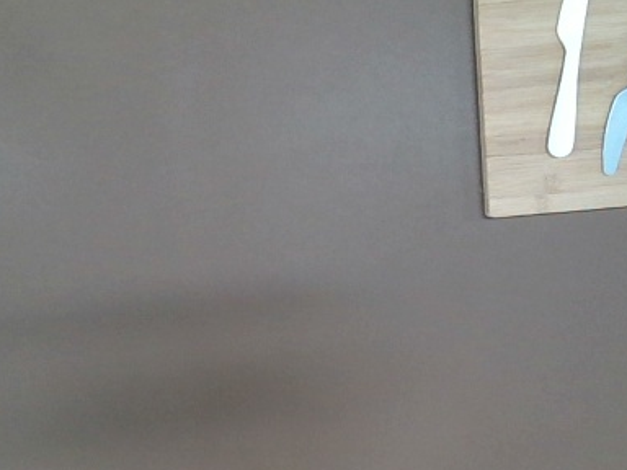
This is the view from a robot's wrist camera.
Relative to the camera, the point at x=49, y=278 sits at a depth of 61 centimetres.
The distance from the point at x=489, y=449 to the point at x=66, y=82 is 53 centimetres.
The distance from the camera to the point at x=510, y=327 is 60 centimetres.
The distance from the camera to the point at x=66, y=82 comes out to 59 centimetres.
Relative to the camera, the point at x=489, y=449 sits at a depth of 61 centimetres.
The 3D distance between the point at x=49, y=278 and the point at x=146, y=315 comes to 10 centimetres.
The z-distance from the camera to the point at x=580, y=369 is 60 centimetres.
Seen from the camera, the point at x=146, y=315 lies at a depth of 61 centimetres.
